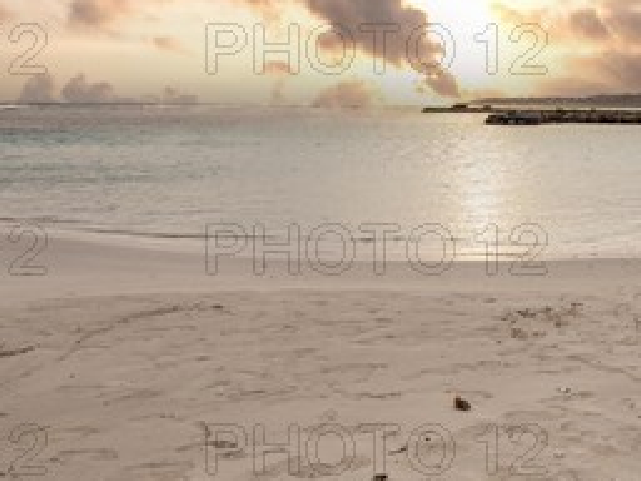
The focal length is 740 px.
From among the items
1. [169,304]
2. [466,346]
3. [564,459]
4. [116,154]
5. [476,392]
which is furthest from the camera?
[116,154]

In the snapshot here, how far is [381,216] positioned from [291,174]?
15.1 m

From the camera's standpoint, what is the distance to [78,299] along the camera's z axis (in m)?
10.4

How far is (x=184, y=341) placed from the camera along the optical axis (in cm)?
819

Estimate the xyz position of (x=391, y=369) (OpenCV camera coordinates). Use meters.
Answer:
(0.69, 1.23, 7.04)

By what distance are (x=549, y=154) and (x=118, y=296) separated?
4500cm

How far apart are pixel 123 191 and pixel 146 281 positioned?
1669 cm

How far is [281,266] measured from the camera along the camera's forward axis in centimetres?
1334

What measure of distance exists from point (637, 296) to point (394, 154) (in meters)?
43.2

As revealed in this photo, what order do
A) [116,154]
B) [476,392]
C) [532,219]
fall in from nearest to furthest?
[476,392] → [532,219] → [116,154]

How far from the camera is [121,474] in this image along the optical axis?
17.7ft

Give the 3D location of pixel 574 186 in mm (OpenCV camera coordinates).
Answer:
(9619, -2081, 27345)

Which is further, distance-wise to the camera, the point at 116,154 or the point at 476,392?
the point at 116,154

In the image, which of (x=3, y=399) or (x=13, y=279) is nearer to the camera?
(x=3, y=399)

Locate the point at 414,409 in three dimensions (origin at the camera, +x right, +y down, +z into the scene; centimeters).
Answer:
(78, 140, 602)

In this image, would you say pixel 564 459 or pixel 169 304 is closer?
pixel 564 459

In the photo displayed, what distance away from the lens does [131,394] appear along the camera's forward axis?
6.82m

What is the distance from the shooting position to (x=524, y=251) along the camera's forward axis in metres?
14.4

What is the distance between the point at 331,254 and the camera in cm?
1454

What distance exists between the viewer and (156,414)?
6.34 meters

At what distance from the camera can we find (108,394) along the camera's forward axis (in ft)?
22.5

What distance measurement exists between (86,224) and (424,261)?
33.4 feet

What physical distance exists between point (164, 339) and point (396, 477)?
406cm
